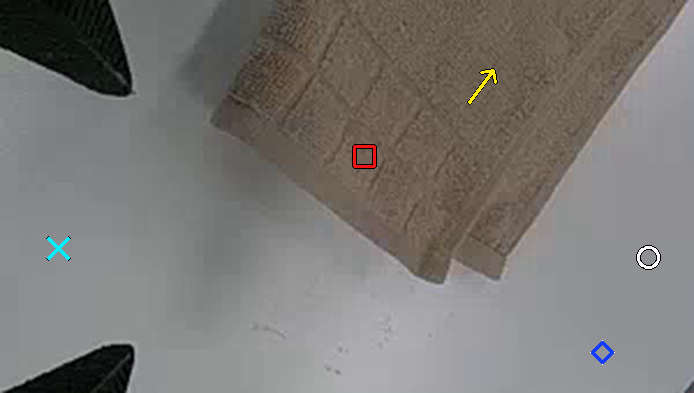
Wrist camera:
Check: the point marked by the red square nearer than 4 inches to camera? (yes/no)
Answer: no
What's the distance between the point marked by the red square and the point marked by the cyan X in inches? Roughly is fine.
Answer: 6
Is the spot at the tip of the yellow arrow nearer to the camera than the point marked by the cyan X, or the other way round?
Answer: point marked by the cyan X
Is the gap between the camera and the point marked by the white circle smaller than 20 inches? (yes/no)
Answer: yes
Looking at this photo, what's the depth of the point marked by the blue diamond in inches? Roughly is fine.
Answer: 13
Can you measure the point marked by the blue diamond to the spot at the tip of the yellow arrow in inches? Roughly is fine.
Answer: 8
